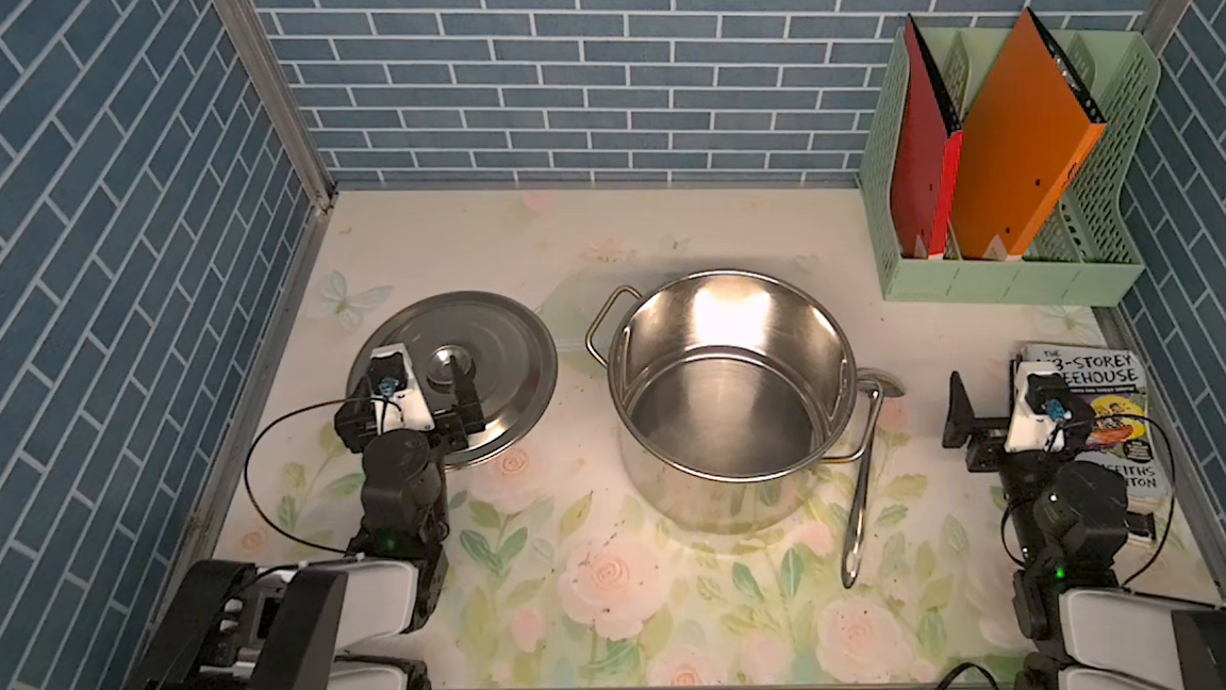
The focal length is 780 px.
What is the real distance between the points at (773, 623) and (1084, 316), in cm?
62.0
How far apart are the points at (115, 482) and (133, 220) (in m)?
0.269
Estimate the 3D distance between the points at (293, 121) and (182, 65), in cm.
21.9
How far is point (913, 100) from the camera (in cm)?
102.0
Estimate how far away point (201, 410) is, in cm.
94.8
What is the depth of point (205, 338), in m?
0.959
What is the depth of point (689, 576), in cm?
85.4
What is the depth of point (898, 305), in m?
1.086
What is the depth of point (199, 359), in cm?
93.9
